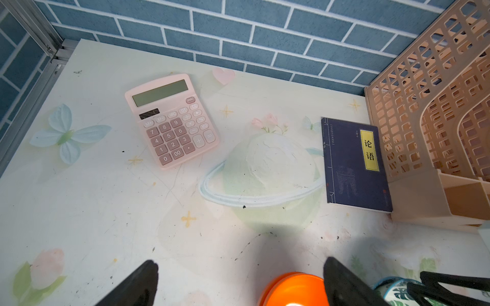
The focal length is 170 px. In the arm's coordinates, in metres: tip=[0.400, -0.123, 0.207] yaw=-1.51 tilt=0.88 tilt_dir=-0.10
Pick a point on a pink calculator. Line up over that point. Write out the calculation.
Pink calculator: pixel (177, 129)
Where the gripper would land: (216, 247)
Error right in the image ≈ -0.080 m
Error up in the image ≈ 0.180 m
Image right, in the arm's axes = (cos(yaw), sin(yaw)) = (cos(-1.51), sin(-1.51)) = (0.061, -0.998)
Image up, in the arm's axes = (-sin(yaw), cos(yaw)) = (0.998, 0.061)
Move = error right * image right + error up * image up = -0.080 * (0.061, -0.998) + 0.180 * (0.998, 0.061) = (0.175, 0.091) m
Goal = tip + move = (0.400, -0.123) + (0.175, 0.091) = (0.575, -0.032) m
Distance to move = sqrt(0.175^2 + 0.091^2) = 0.197 m
Lined up to begin with (within 0.02 m)? 0.197 >= 0.02, so no
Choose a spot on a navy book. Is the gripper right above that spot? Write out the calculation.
Navy book: pixel (354, 169)
Where the gripper would land: (216, 247)
Error right in the image ≈ 0.279 m
Error up in the image ≈ 0.136 m
Image right, in the arm's axes = (cos(yaw), sin(yaw)) = (cos(-1.51), sin(-1.51)) = (0.061, -0.998)
Image up, in the arm's axes = (-sin(yaw), cos(yaw)) = (0.998, 0.061)
Move = error right * image right + error up * image up = 0.279 * (0.061, -0.998) + 0.136 * (0.998, 0.061) = (0.153, -0.270) m
Goal = tip + move = (0.400, -0.123) + (0.153, -0.270) = (0.553, -0.393) m
Distance to move = sqrt(0.153^2 + (-0.270)^2) = 0.310 m
Lined up (within 0.02 m)? 0.310 >= 0.02, so no
